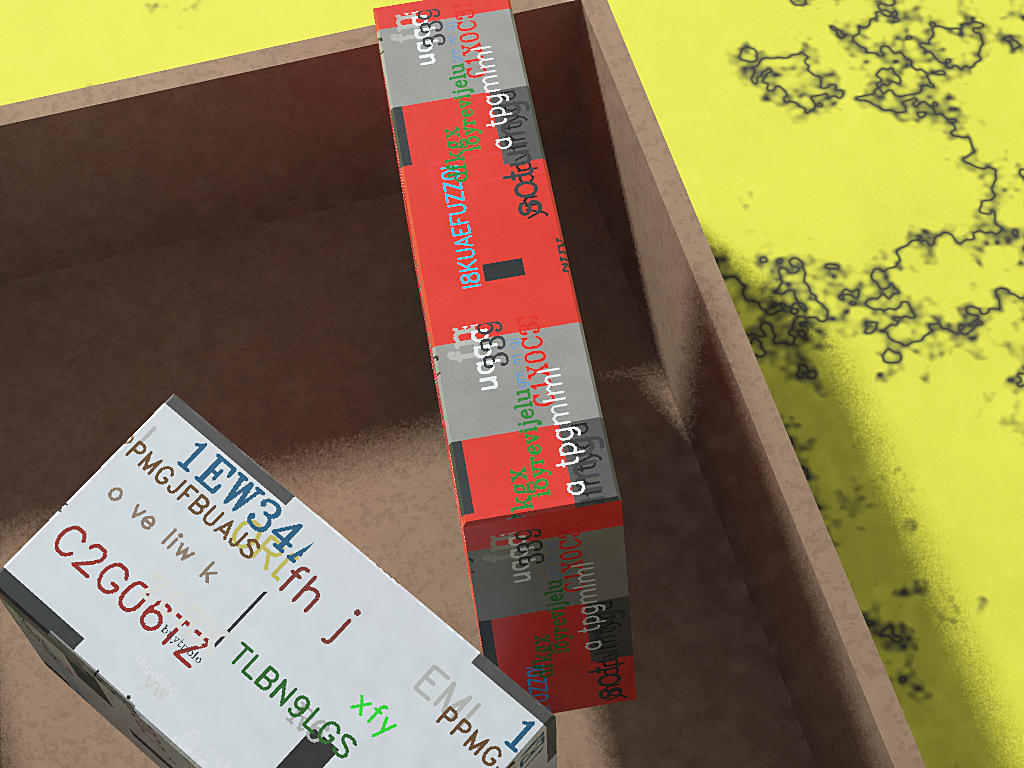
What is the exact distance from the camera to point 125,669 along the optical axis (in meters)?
0.625

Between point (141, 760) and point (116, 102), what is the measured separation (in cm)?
19.1

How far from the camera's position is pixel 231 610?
2.067 ft

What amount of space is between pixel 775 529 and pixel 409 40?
0.164 meters

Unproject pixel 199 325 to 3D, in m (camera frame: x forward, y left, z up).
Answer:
(0.815, 0.096, 0.018)

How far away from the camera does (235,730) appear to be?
24.38 inches

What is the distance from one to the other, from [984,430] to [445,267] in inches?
8.30

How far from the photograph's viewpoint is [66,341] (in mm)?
812

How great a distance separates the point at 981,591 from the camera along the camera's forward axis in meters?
0.764

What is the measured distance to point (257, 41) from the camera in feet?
2.901

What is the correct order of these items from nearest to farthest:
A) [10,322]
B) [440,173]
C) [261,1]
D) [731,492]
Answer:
[440,173] → [731,492] → [10,322] → [261,1]

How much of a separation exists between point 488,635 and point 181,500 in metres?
0.082

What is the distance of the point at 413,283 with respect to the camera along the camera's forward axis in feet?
2.702

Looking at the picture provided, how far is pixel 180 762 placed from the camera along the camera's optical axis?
0.637m

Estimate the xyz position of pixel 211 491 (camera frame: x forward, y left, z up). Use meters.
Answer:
(0.641, 0.073, -0.026)

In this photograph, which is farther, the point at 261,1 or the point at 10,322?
the point at 261,1

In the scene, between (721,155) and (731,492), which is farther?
(721,155)
